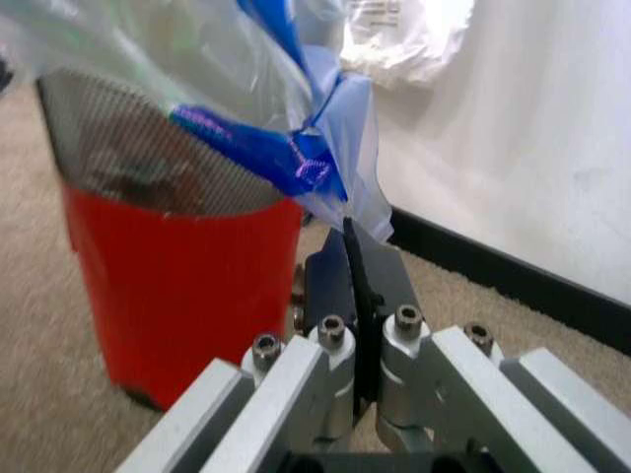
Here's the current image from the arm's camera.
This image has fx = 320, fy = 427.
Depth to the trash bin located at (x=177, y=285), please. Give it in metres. Around 0.224 metres
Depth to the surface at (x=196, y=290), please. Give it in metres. Around 0.228 metres
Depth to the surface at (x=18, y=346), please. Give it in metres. Around 0.305 metres
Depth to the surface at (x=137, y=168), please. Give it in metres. Around 0.192 metres
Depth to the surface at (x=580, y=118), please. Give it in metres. Around 0.386 metres
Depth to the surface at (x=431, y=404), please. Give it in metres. Around 0.081 metres
